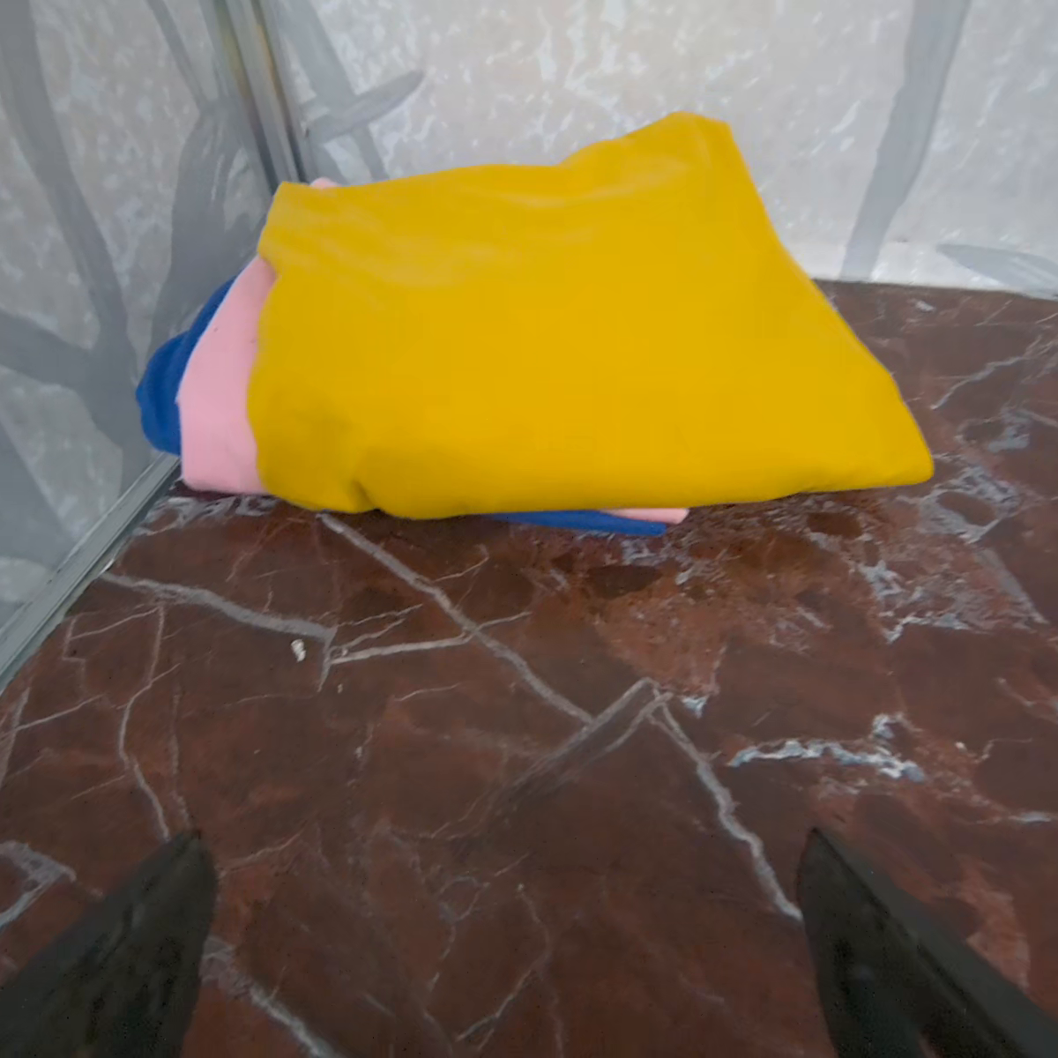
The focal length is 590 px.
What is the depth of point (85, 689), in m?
0.211
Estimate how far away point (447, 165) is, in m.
0.409
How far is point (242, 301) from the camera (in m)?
0.269
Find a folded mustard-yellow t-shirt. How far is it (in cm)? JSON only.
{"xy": [559, 339], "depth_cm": 21.3}
